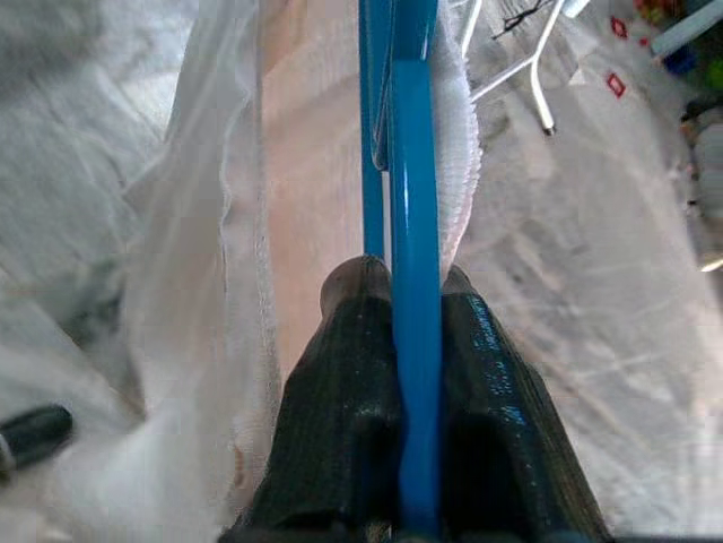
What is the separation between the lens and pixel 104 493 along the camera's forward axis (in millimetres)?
636

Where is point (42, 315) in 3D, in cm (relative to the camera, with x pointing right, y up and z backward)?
(-45.8, -6.9, -65.8)

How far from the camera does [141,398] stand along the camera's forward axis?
2.244 feet

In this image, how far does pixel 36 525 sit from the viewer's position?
60.1cm

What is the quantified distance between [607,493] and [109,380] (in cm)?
106.9

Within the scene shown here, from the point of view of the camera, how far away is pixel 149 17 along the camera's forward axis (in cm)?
84.7

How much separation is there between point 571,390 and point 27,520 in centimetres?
104.1

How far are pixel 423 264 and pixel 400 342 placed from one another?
0.039ft

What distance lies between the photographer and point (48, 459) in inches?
24.43

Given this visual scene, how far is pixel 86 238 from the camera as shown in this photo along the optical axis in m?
0.708

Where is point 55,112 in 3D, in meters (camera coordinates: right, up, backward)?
(-0.493, 0.249, -0.738)

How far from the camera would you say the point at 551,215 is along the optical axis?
3.893 ft

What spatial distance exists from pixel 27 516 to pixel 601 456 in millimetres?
1109

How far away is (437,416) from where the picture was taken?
6.2 centimetres

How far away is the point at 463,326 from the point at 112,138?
848mm

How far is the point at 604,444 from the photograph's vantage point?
1082 millimetres

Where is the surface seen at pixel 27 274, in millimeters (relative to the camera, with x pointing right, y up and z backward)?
(-484, -11, -663)

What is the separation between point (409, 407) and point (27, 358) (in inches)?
29.61

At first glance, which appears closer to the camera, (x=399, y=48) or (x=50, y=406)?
(x=399, y=48)

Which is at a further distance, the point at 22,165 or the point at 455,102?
the point at 22,165

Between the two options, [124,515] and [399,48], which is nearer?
[399,48]
